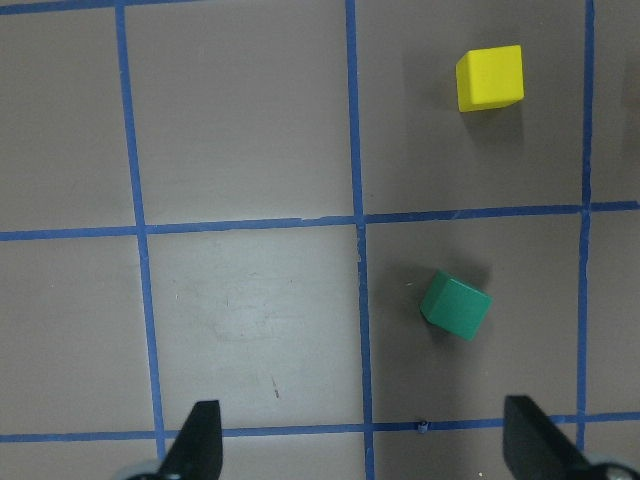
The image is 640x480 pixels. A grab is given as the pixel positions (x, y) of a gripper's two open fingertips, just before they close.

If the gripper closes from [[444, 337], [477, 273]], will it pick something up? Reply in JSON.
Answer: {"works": true}

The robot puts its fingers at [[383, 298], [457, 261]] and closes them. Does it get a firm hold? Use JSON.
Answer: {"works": false, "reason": "slips"}

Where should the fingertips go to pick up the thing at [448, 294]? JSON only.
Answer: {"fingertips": [[439, 330], [473, 276]]}

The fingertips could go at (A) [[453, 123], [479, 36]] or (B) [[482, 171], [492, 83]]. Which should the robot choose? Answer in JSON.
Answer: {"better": "A", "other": "finger_hits_object"}

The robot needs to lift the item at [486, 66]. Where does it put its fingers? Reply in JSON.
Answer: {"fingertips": [[483, 125], [496, 36]]}

